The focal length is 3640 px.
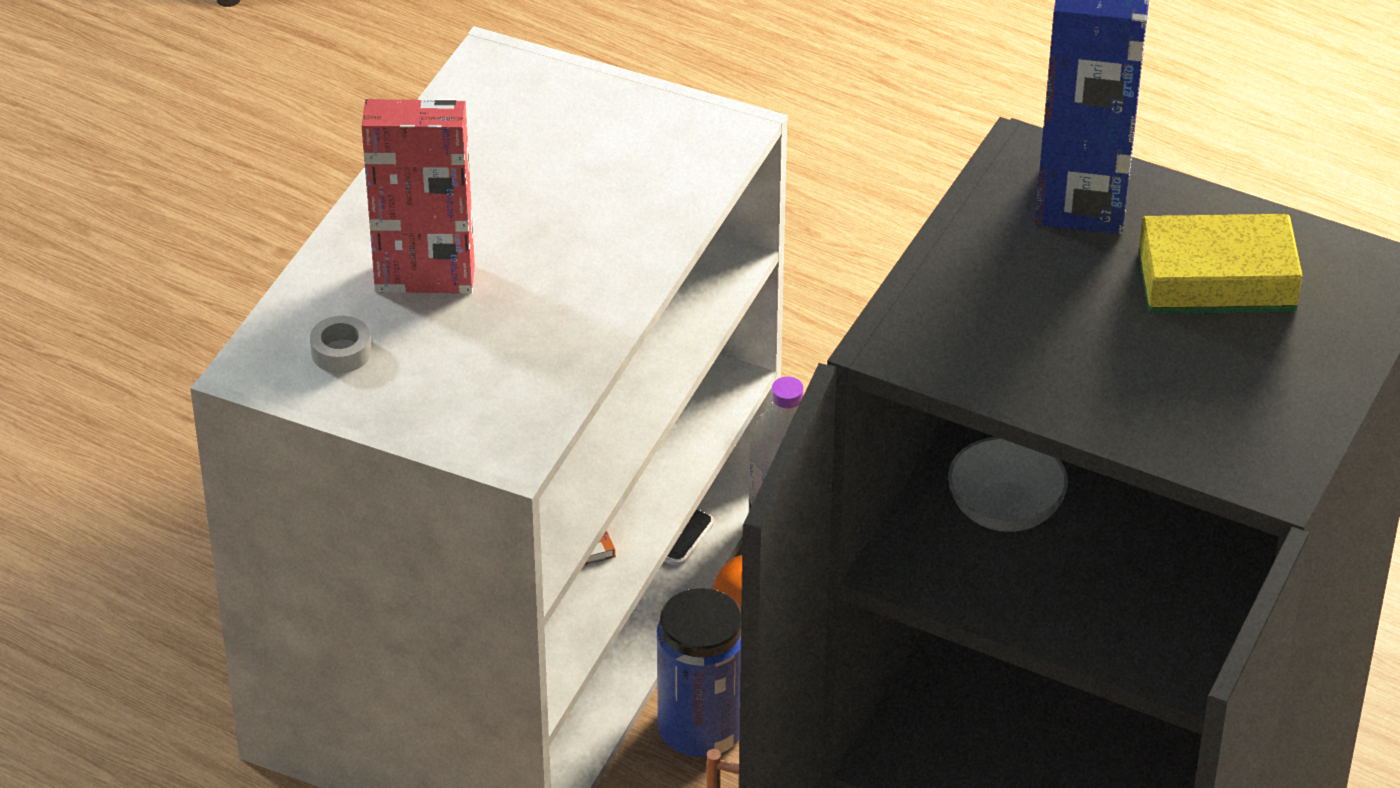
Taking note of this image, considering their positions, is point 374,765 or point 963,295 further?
point 374,765

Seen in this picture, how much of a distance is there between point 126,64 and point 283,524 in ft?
3.746

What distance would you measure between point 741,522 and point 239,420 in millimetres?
690

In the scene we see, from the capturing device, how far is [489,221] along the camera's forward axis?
3.193 m

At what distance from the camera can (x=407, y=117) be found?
3005 millimetres

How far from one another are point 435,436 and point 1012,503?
0.478 m

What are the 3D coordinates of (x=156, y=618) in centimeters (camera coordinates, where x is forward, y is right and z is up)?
(349.8, -52.2, -21.6)

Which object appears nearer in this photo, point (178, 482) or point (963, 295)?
point (963, 295)

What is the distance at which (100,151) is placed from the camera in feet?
13.106

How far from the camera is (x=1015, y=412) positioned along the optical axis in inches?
105.12

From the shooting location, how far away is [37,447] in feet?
12.023

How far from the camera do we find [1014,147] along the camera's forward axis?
2886 millimetres

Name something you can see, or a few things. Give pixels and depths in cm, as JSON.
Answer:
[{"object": "jar", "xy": [699, 672], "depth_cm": 328.6}]

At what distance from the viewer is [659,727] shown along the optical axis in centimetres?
338.1

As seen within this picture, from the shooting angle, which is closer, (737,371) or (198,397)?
(198,397)

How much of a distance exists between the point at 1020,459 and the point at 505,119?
0.635 m

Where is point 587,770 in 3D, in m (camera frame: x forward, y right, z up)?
(3.347, -0.103, -0.346)

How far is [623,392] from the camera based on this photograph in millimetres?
3261
